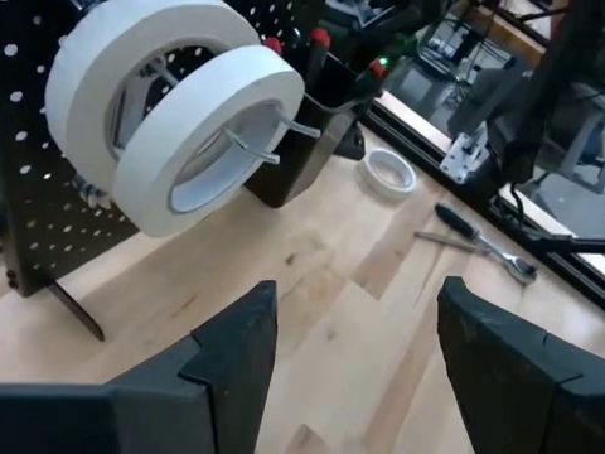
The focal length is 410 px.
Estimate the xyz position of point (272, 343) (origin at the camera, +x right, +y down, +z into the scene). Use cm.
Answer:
(-0.7, 2.9, 10.1)

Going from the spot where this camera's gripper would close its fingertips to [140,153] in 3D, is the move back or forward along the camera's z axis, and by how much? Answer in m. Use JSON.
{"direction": "forward", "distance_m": 0.062}

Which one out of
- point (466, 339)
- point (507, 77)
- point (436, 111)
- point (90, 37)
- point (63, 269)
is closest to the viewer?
point (466, 339)

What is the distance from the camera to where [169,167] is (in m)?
0.174

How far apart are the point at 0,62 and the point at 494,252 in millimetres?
667

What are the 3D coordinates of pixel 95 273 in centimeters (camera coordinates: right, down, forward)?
(-19.6, 4.4, 39.5)

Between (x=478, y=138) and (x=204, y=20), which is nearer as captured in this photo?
(x=204, y=20)

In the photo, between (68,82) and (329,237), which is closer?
(68,82)

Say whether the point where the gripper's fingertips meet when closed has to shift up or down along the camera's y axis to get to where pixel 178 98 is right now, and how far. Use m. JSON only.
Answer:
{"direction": "up", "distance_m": 0.072}

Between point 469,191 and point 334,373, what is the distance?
1.513ft

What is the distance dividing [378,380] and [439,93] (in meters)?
2.857

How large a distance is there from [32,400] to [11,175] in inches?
9.93

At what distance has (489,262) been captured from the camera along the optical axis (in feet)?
2.133

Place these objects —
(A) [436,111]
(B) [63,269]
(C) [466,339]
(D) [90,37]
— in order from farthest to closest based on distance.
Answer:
(A) [436,111], (B) [63,269], (D) [90,37], (C) [466,339]

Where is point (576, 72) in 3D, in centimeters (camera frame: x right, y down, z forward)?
(36.6, -20.6, 52.4)

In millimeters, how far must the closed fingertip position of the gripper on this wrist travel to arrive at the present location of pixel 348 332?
368

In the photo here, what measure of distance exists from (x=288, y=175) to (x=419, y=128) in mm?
523

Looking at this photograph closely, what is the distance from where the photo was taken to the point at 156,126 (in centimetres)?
16.7

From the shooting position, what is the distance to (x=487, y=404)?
0.077 metres

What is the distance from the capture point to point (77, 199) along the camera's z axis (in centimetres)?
30.4

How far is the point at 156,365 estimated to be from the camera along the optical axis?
0.209ft

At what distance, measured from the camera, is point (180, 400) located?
4.9 cm

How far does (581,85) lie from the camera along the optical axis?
53.2 centimetres

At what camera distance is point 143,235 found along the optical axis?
0.440 metres

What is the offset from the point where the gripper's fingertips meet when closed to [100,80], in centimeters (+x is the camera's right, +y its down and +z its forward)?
(-9.9, -8.1, 6.4)

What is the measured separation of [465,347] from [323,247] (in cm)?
44.5

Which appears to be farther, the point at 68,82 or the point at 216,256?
the point at 216,256
